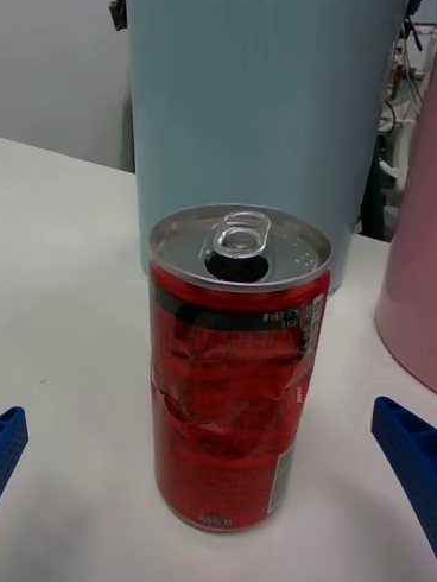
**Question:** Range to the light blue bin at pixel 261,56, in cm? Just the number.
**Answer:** 21.0

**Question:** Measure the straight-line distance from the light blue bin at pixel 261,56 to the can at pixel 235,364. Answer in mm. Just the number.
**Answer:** 154

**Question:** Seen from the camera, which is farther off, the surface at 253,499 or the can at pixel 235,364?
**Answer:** surface at 253,499

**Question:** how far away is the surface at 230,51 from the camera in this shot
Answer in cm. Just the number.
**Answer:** 21.1

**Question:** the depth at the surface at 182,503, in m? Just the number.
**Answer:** 0.160

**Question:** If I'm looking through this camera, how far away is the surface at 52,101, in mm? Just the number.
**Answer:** 1466

